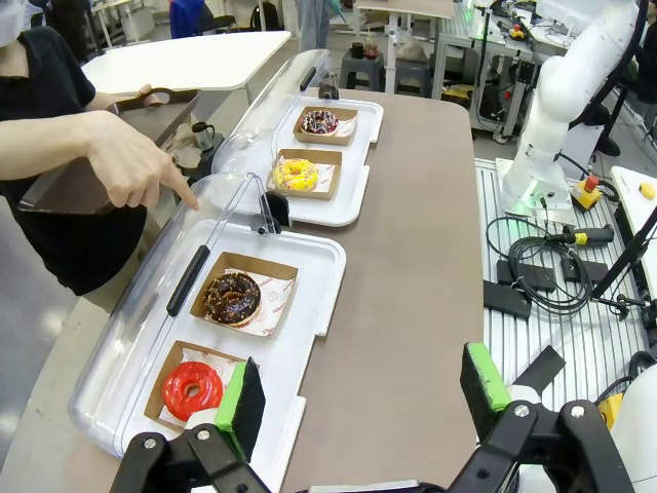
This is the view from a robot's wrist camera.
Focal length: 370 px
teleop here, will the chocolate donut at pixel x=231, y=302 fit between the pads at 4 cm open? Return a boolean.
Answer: False
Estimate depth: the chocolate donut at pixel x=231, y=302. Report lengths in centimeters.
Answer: 56.7 cm
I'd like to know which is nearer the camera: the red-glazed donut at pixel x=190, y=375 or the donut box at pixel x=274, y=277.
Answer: The red-glazed donut
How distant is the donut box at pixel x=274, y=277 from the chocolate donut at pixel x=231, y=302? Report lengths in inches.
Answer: 3.6 in
